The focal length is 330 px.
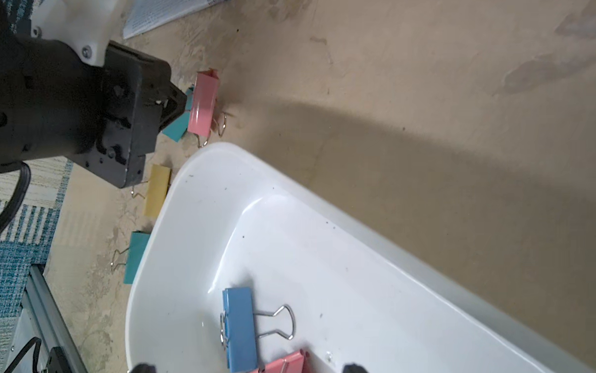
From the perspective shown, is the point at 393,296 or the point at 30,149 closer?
the point at 30,149

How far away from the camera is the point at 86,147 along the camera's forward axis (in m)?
0.181

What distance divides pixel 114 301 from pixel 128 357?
0.185 metres

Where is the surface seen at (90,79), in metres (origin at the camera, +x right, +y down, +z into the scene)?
(-0.110, -0.053, 0.163)

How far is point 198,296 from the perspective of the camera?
255 millimetres

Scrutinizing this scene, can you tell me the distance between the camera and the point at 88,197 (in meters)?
0.461

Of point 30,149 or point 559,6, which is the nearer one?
point 30,149

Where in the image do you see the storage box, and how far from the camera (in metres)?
[447,366], 0.169 metres

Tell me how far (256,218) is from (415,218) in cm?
11.3

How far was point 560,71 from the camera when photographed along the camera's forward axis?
0.168 m

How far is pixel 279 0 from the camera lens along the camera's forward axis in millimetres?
285

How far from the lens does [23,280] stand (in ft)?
1.827

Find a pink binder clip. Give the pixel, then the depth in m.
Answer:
[205, 103], 0.288 m

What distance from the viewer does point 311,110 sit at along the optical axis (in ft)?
0.799

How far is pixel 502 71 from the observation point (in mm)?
181

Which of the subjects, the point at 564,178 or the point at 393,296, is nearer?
the point at 564,178

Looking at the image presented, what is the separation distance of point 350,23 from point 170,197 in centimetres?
16.5

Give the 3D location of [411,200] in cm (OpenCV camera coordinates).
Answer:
(5.9, 0.7, 19.3)

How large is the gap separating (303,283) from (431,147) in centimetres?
10.7
